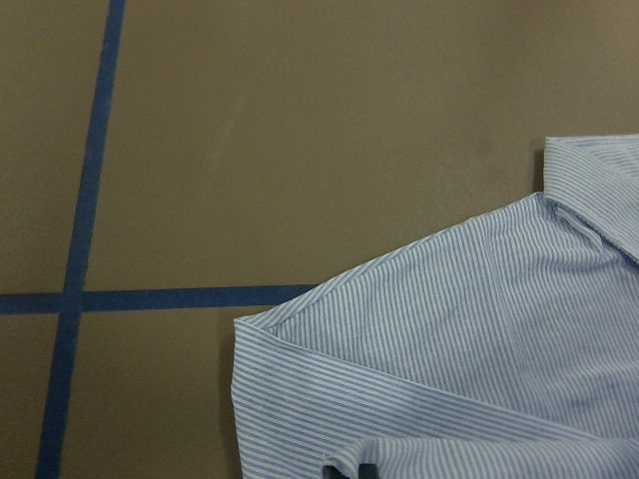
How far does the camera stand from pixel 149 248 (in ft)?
0.758

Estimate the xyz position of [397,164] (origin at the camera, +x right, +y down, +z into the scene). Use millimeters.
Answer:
(44, -44, 264)

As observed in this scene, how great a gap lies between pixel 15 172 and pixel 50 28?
10.3 centimetres

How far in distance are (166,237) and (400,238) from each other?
12.1 centimetres

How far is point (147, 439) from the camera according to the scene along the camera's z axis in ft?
0.648

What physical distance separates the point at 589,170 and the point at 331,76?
0.526 ft

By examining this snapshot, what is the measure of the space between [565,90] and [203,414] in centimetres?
28.9

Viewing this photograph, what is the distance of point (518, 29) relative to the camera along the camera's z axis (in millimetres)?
317

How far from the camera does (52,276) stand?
0.221 meters

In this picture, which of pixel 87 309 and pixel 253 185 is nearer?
pixel 87 309

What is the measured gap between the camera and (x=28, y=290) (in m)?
0.218

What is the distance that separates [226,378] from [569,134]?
246 mm

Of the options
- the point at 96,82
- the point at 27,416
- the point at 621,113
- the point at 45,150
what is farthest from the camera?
the point at 621,113

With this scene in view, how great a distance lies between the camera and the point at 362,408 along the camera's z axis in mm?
207

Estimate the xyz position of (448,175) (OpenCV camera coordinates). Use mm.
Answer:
(73, -38, 264)

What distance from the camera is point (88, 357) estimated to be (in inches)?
8.19

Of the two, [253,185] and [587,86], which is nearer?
[253,185]

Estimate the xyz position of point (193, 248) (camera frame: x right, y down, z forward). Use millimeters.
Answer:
(-64, 3, 233)

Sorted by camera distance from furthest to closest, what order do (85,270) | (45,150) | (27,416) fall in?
(45,150) > (85,270) > (27,416)

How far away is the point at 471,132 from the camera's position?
0.912 ft

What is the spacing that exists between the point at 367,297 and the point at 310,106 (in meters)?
0.121

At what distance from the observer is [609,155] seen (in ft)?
0.909

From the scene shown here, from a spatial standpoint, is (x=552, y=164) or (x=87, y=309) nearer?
(x=87, y=309)
